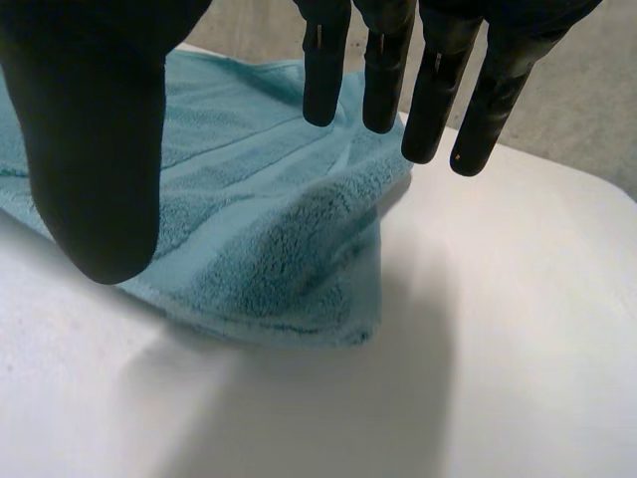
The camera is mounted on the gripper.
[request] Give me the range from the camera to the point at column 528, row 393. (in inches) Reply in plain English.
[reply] The point at column 528, row 393 appears at a camera distance of 6.4 in.
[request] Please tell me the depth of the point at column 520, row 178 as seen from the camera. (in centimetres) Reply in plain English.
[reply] The point at column 520, row 178 lies at roughly 48.1 cm from the camera.
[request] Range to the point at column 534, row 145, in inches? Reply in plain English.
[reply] Seen from the camera, the point at column 534, row 145 lies at a depth of 23.9 in.
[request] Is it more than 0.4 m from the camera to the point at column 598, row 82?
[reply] Yes.
